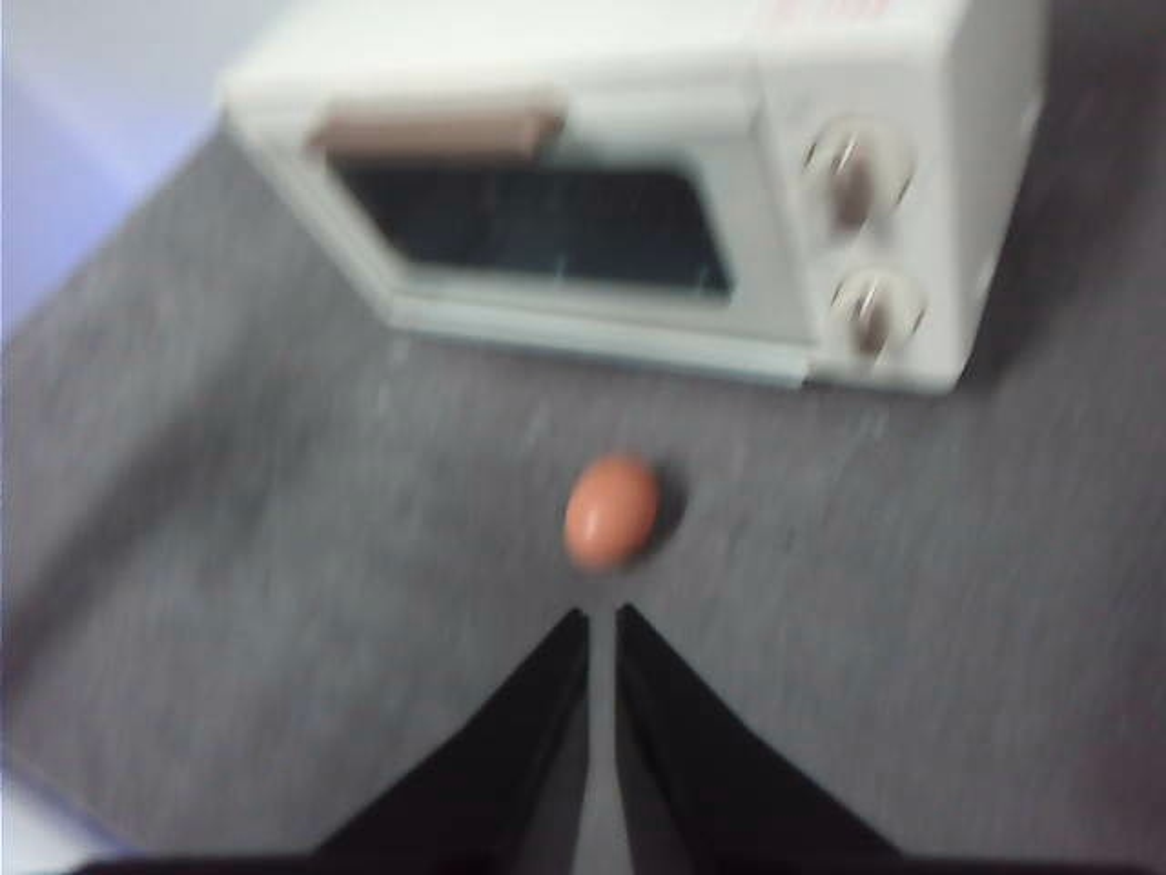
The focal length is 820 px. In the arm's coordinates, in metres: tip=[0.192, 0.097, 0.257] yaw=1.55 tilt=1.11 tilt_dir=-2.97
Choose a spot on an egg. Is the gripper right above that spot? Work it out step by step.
Egg: at (613, 513)
Where the gripper would land: below the picture
Error right in the picture ≈ -0.068 m
Error up in the picture ≈ 0.166 m
Picture right, in the arm's axes = (cos(yaw), sin(yaw)) = (cos(1.55), sin(1.55)) = (0.021, 1.000)
Picture up, in the arm's axes = (-sin(yaw), cos(yaw)) = (-1.000, 0.021)
Move = error right * picture right + error up * picture up = -0.068 * (0.021, 1.000) + 0.166 * (-1.000, 0.021) = (-0.167, -0.065) m
New position = tip + move = (0.192, 0.097) + (-0.167, -0.065) = (0.025, 0.032) m
Distance to move = sqrt((-0.167)^2 + (-0.065)^2) = 0.179 m
Lined up (within 0.02 m)? 0.179 >= 0.02, so no
